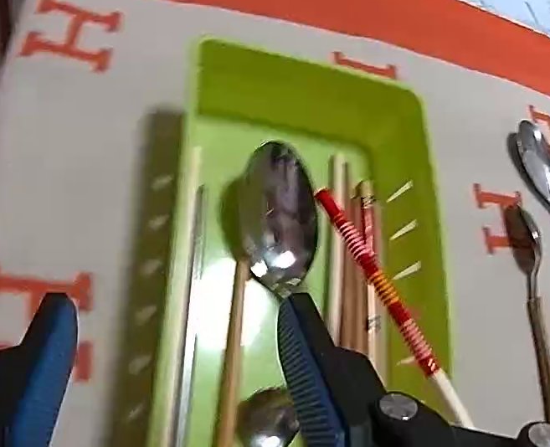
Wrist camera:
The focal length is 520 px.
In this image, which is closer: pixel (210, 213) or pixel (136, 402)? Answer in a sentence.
In this photo, of pixel (210, 213) and pixel (136, 402), the one closer to the camera is pixel (136, 402).
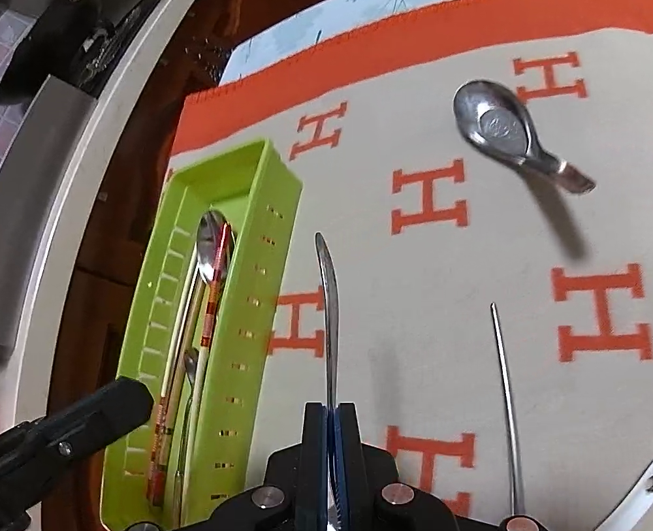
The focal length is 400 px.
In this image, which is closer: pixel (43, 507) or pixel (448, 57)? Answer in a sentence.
In this photo, of pixel (43, 507) and pixel (448, 57), the one closer to the camera is pixel (448, 57).
